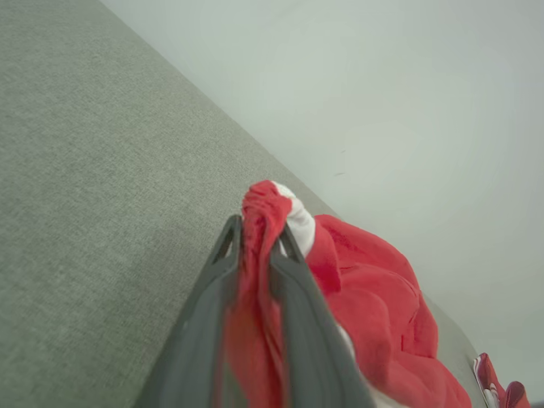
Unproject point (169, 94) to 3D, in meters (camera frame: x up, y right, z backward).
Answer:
(0.110, -0.102, -0.270)

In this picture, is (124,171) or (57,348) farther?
(124,171)

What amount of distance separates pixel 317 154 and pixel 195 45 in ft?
0.939

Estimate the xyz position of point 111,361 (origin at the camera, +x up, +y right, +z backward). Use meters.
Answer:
(-0.073, -0.074, -0.116)

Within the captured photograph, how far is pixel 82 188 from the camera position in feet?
0.485

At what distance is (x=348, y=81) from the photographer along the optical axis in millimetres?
462

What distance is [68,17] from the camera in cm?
23.2

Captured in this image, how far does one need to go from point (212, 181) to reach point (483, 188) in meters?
0.547

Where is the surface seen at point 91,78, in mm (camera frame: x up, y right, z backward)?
(99, -141, -203)

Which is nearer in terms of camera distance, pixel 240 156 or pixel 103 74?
pixel 103 74

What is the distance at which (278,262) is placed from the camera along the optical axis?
3.18 inches

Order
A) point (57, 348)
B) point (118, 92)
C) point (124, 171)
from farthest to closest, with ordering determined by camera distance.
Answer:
point (118, 92) > point (124, 171) > point (57, 348)

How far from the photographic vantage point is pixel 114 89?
0.709 feet

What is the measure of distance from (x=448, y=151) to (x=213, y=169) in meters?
0.456

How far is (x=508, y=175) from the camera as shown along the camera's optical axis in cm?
52.0

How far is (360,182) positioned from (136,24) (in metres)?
0.489

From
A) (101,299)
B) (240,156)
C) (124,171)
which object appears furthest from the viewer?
(240,156)

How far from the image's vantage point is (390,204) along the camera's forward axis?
22.86 inches

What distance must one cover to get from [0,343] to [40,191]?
7.4cm

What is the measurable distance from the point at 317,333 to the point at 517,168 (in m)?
0.631

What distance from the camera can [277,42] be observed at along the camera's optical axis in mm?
441

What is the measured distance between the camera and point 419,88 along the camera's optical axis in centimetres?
45.7

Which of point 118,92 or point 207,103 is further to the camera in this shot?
point 207,103
